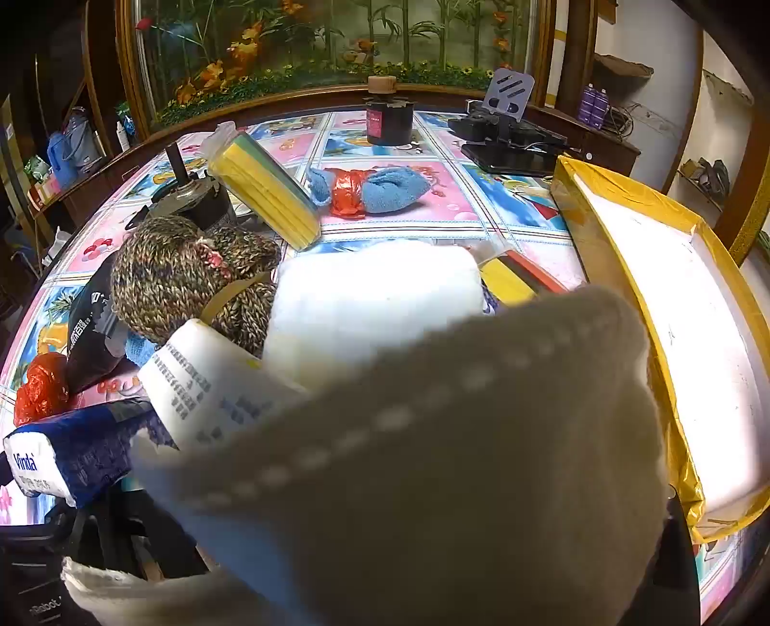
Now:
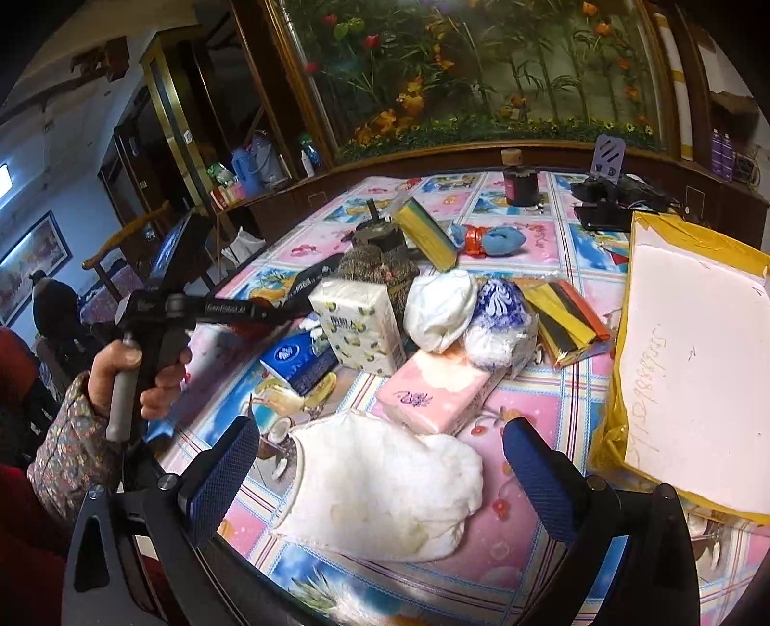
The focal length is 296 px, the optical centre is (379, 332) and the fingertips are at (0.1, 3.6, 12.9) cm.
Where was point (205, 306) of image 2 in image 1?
out of view
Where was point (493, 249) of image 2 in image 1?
[379, 204]
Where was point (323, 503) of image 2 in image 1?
out of view
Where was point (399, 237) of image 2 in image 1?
[223, 201]
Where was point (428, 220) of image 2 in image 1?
[270, 164]
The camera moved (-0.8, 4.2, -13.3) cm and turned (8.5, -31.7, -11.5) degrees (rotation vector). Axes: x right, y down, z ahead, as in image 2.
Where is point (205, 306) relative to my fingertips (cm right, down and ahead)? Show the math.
In image 1: out of view, so can't triangulate
Depth ≈ 21.6 cm
Right of the camera ≈ -14.6 cm
Down from the camera ≈ -2.2 cm
Offset = (right, down, depth) − fingertips = (-14.6, -2.2, 21.6) − (0.1, 3.6, 12.9) = (-14.7, -5.8, 8.7) cm
Between the fingers? no
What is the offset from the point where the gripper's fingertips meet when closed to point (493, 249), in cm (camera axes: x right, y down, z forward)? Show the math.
In image 1: (379, 204)
Lens distortion: too large to triangulate
Depth ≈ 30.1 cm
Right of the camera ≈ 12.6 cm
Down from the camera ≈ -9.2 cm
Offset = (right, down, depth) − fingertips = (12.6, -9.2, 30.1) − (0.1, 3.6, 12.9) = (12.5, -12.8, 17.2) cm
Between the fingers? no
